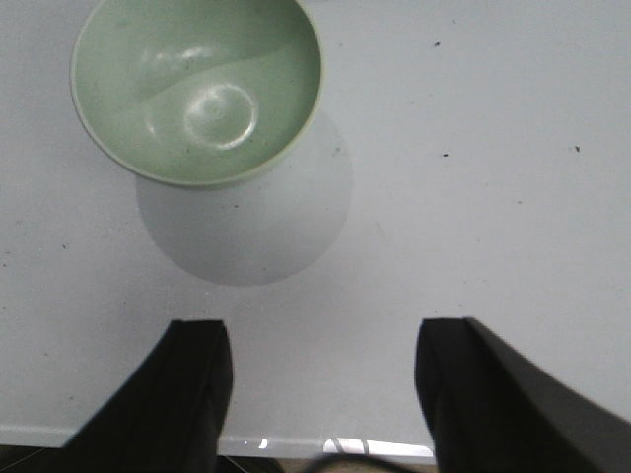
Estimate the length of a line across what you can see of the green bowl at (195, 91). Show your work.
Real size: about 13.2 cm
Edges: (72, 93), (318, 93)
Size in pixels = 318 - 72 = 246 px
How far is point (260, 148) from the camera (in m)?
0.319
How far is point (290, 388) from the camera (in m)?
0.283
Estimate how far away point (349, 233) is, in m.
0.308
